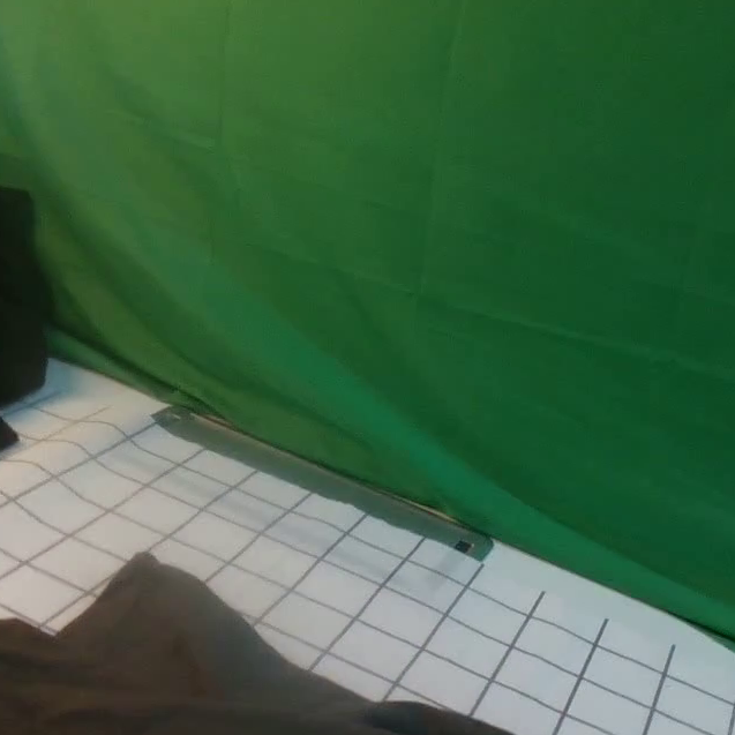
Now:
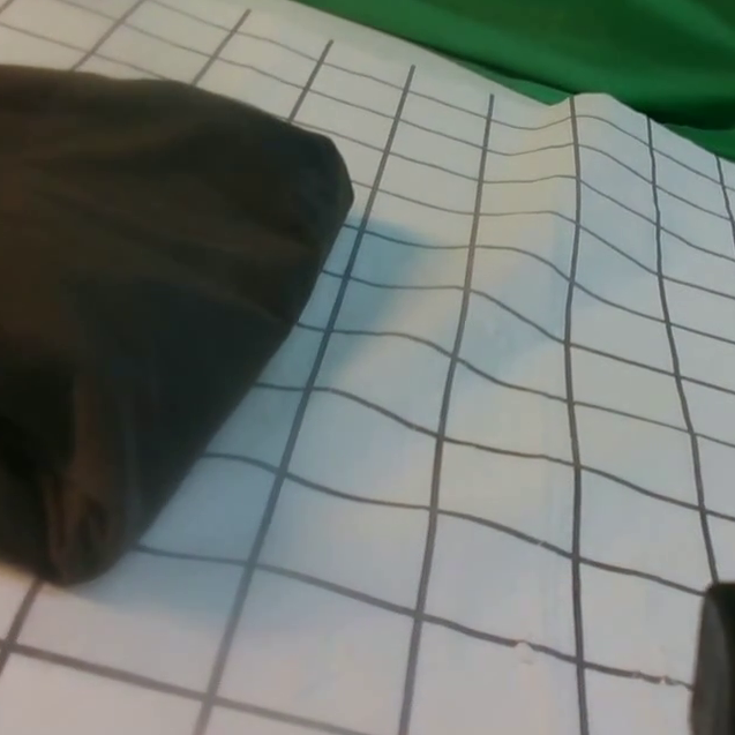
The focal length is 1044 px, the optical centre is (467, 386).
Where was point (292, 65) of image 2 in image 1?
[572, 650]
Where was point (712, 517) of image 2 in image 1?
out of view
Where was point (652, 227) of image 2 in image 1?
out of view
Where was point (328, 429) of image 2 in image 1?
out of view
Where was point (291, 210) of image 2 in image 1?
out of view
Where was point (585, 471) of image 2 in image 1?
out of view
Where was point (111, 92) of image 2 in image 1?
out of view
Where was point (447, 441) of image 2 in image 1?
out of view
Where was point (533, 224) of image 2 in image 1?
out of view
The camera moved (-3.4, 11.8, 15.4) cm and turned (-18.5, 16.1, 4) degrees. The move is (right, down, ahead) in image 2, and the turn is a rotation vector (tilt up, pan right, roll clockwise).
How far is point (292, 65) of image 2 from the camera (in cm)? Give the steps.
In image 1: (572, 650)
Lens distortion: small
Without the rotation = (572, 650) rotated by (18.5, -16.1, -4) degrees = (281, 309)
Disparity in y = 309 − 65 = 244 px
Pixels from centre = 309 − 386 = -77 px
Depth = (focal length × move down − pixels from centre × move ahead) / disparity = (1044 × 11.8 − (-77) × 15.4) / 244 = (12319.2 − (-1185.8)) / 244 = 13505 / 244 = 55.3 cm
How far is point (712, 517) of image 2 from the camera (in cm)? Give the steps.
In image 1: out of view, so can't triangulate
Estimated depth ≈ 36.1 cm
